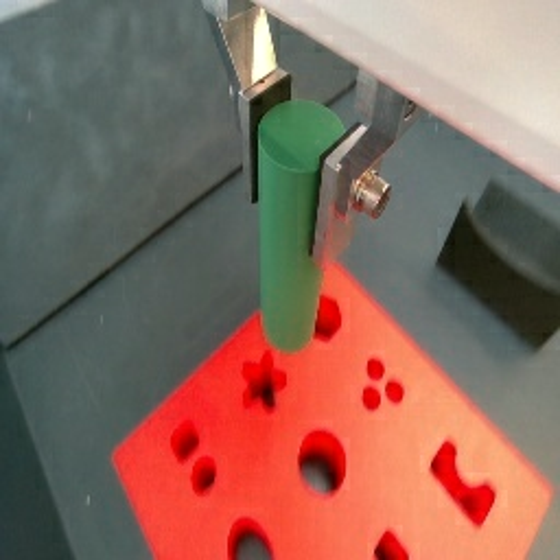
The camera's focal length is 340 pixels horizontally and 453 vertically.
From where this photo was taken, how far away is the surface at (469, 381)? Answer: ~330 millimeters
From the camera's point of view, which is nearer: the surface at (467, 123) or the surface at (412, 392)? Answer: The surface at (467, 123)
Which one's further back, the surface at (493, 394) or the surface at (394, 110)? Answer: The surface at (493, 394)
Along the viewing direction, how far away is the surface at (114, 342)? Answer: ~352 millimeters
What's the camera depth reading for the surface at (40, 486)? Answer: ~282 millimeters
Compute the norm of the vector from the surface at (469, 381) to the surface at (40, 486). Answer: ~390 millimeters
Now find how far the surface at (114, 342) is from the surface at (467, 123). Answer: ~356 millimeters
